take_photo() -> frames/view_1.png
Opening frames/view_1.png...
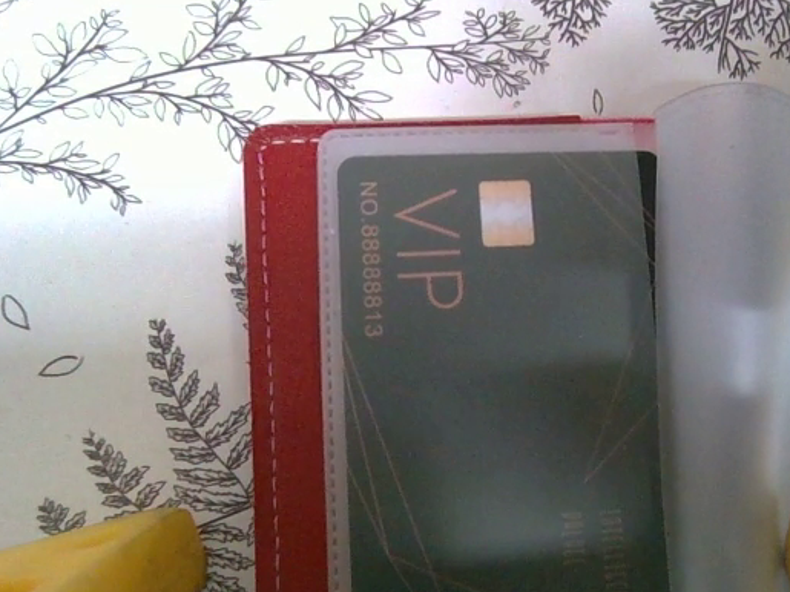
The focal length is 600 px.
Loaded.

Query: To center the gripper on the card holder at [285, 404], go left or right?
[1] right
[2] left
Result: [2] left
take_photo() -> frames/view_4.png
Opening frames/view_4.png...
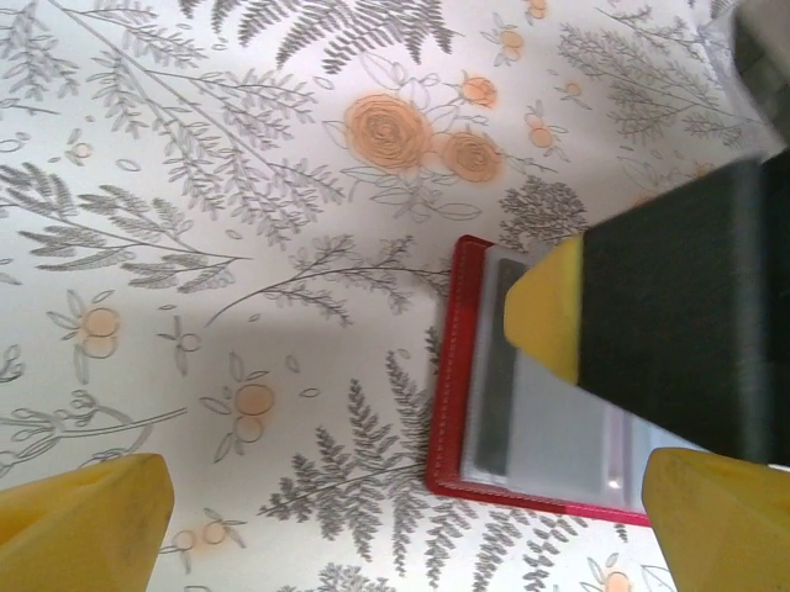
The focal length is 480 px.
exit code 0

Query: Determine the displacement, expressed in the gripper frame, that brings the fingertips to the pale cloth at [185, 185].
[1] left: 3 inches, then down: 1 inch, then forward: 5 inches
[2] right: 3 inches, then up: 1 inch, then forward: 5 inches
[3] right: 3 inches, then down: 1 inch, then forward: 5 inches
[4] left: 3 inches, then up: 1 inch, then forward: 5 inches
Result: [4] left: 3 inches, then up: 1 inch, then forward: 5 inches
